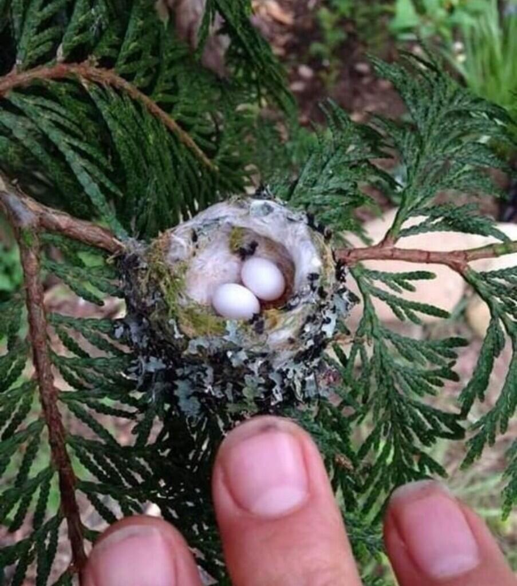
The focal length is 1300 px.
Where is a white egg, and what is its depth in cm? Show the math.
Pixel: (235, 301)
Edges: (212, 295), (260, 309)
Size in pixels = sqrt((260 - 212)^2 + (309 - 295)^2) = 50 px
Real size ≈ 1.2 cm
Distance = focal length * real size / size in pixels = 1300 * 1.2 / 50 = 31.2 cm
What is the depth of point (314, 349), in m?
0.309
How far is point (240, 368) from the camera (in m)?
0.296
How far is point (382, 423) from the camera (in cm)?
33.4
